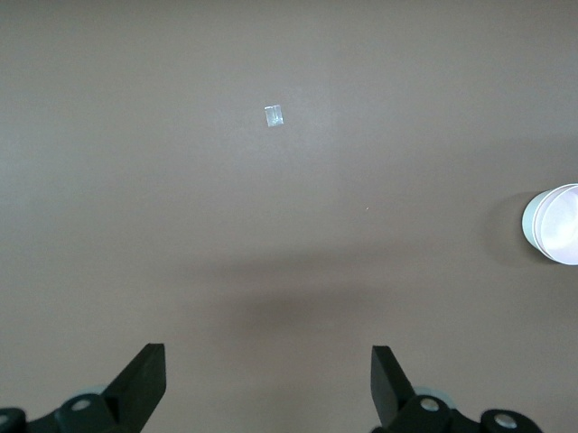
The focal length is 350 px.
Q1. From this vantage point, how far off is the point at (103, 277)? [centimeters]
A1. 57.3 centimeters.

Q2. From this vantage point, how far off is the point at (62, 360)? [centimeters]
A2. 59.4 centimeters.

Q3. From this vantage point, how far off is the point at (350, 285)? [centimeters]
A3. 56.7 centimeters.

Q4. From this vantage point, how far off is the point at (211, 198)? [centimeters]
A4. 55.3 centimeters.

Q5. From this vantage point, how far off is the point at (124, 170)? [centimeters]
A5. 55.0 centimeters.

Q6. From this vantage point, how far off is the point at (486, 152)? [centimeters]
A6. 53.6 centimeters.

